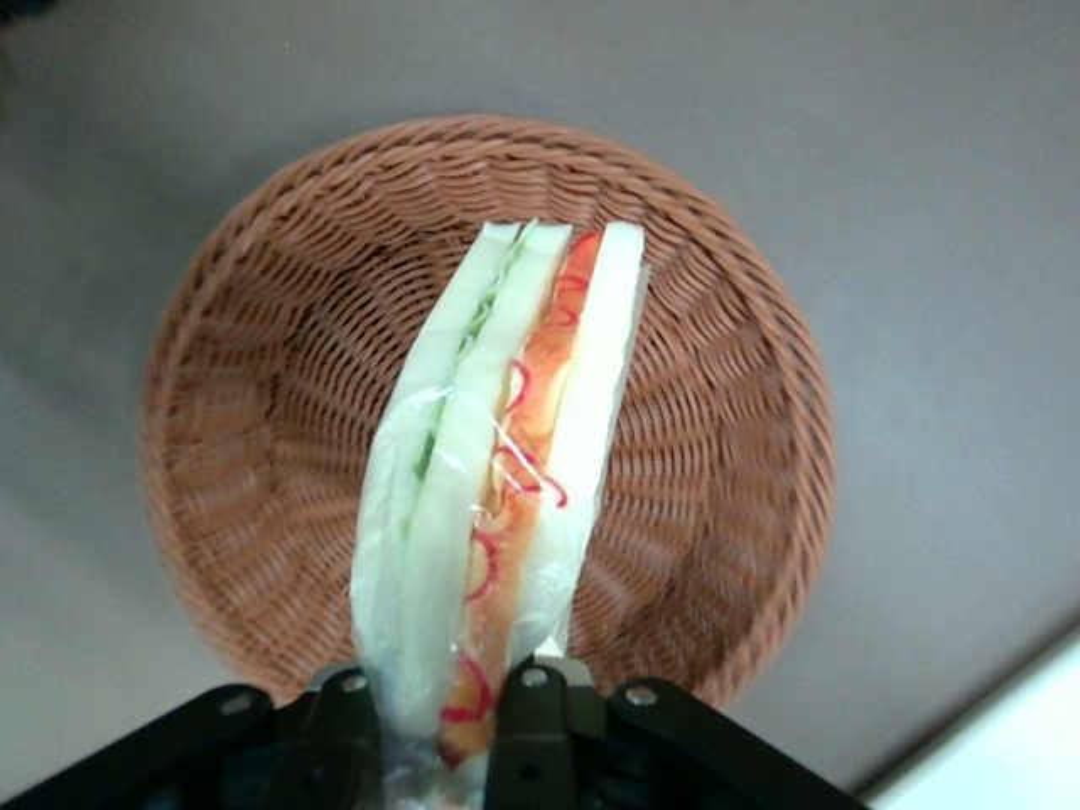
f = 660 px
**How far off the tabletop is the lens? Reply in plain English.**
The camera is at 31.6 cm.

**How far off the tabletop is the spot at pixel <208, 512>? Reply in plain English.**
Its height is 4.3 cm.

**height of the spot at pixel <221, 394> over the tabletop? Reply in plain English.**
It's 3.7 cm up.

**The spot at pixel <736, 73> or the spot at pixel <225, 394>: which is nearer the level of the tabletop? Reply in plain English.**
The spot at pixel <736, 73> is lower.

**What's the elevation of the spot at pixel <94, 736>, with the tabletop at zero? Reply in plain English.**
Its height is 0.0 cm.

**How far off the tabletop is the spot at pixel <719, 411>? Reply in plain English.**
It's 1.7 cm up.

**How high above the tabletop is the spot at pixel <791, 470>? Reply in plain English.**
Its height is 5.3 cm.

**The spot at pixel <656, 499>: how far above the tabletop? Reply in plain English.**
It's 1.5 cm up.

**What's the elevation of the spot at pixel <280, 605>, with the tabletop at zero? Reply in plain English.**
Its height is 3.3 cm.

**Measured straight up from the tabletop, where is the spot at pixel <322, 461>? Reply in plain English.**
It's 1.6 cm up.

